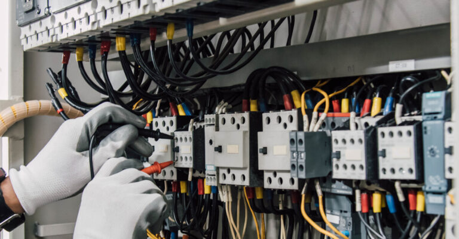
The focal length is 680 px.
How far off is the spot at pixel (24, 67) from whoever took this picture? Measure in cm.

Roughly 103.2 centimetres

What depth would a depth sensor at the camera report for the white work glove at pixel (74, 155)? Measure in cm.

Roughly 78.6 centimetres

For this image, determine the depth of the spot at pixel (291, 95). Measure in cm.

Roughly 82.1 centimetres

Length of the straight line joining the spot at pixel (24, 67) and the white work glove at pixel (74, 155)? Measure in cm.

Roughly 30.4 centimetres

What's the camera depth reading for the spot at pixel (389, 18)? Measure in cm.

Roughly 80.8 centimetres

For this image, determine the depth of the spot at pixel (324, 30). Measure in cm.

Roughly 88.4 centimetres

